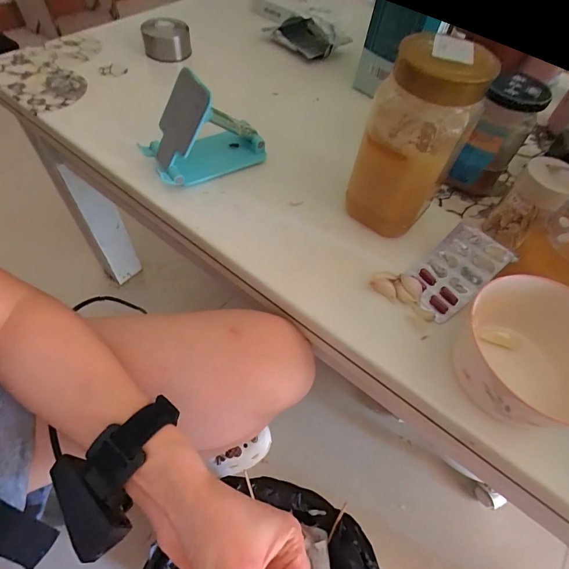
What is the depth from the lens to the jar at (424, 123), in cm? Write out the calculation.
Edges: (461, 39), (367, 228)
Real size across the line of sight ≈ 19.0 cm
Size in pixels = √((461 − 367)² + (228 − 39)²) = 211 px
Focal length ≈ 360 px
Distance = focal length × real size ÷ size in pixels = 360 × 19.0 ÷ 211 = 32.4 cm
